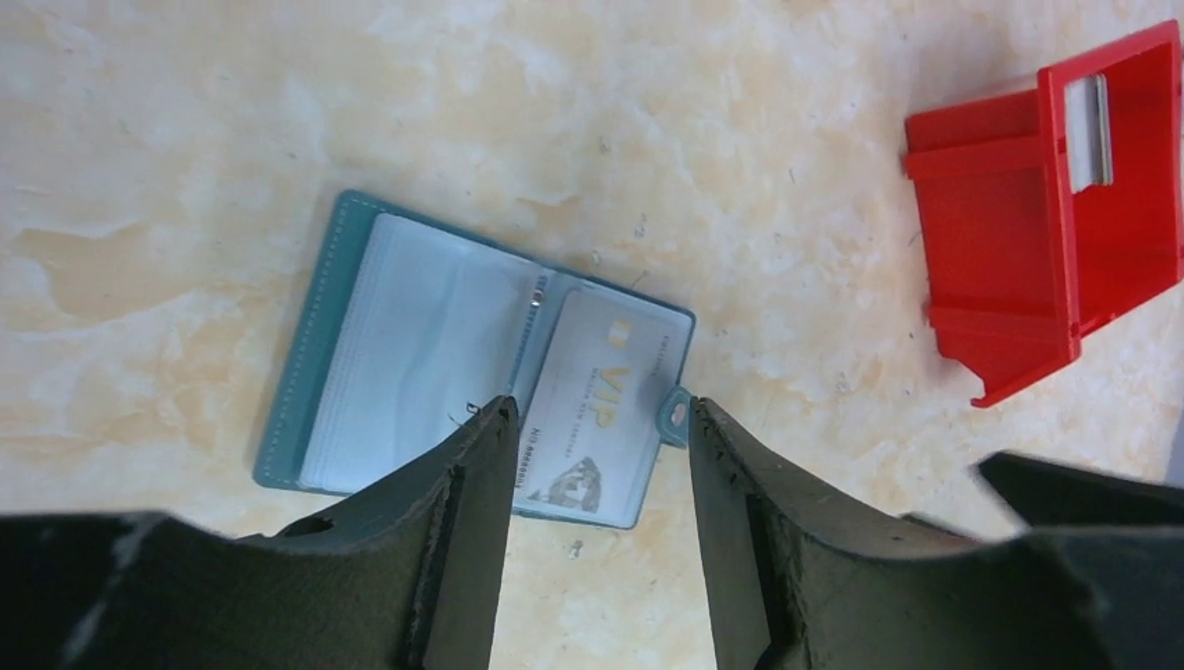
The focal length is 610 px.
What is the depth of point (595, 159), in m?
0.250
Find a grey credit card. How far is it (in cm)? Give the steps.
Pixel: (615, 355)
Endpoints: (566, 517), (630, 298)
Apparent span = sqrt((630 - 566)**2 + (517 - 298)**2) = 228 px
Real span ~ 9.5 cm
Distance = focal length * real span / apparent span = 610 * 9.5 / 228 = 25.4 cm
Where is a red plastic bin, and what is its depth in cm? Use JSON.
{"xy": [1050, 257], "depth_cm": 28.5}
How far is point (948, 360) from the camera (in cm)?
37.6
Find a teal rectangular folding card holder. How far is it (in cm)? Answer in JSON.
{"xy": [446, 324], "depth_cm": 21.8}
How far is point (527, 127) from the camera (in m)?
0.235
